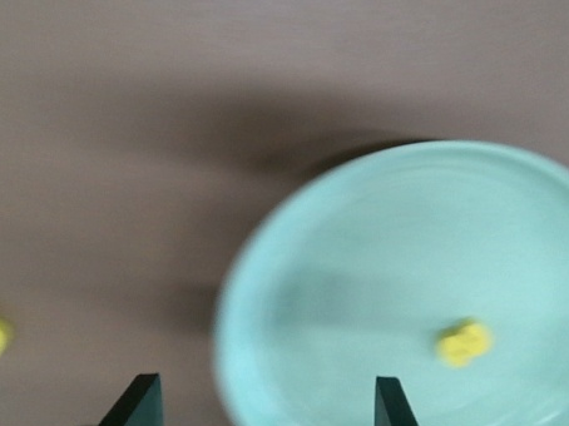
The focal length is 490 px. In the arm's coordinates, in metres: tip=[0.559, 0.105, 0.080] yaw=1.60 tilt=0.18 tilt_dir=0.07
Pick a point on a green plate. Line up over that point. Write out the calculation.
Green plate: at (426, 259)
Going straight down, the gripper lands at: (278, 299)
Gap right in the picture ≈ 0.074 m
Gap up in the picture ≈ 0.018 m
Picture right, in the arm's axes = (cos(yaw), sin(yaw)) = (cos(1.60), sin(1.60)) = (-0.029, 1.000)
Picture up, in the arm's axes = (-sin(yaw), cos(yaw)) = (-1.000, -0.029)
Move = gap right × picture right + gap up × picture up = 0.074 × (-0.029, 1.000) + 0.018 × (-1.000, -0.029) = (-0.020, 0.073) m
New position = tip + move = (0.559, 0.105) + (-0.020, 0.073) = (0.539, 0.178) m
Length of the move = √((-0.020)² + 0.073²) = 0.076 m
Already lined up (within 0.02 m)? 0.076 ≥ 0.02, so no
